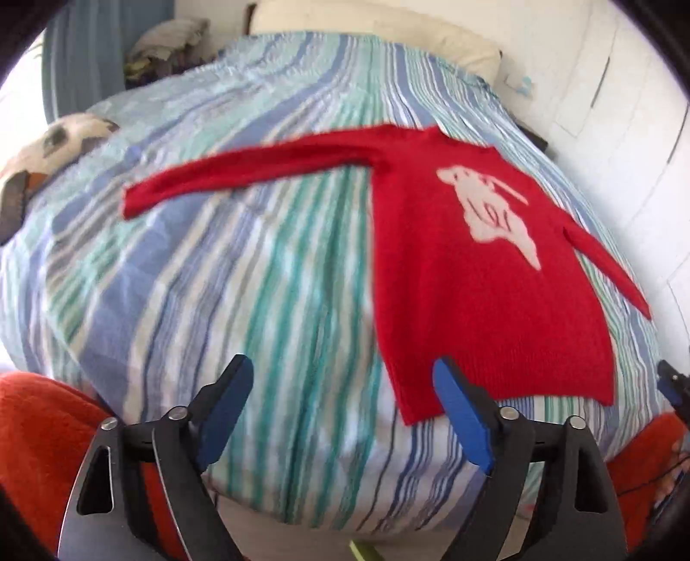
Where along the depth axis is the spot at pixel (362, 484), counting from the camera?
about 0.14 meters
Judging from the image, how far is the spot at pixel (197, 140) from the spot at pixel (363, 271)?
about 0.33 meters
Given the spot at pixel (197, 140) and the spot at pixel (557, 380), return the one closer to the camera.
the spot at pixel (557, 380)
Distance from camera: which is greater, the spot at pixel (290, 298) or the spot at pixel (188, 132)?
the spot at pixel (188, 132)
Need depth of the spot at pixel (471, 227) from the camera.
about 0.27 meters
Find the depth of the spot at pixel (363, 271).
about 0.21 meters
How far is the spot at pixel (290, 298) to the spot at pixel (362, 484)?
about 0.14 meters
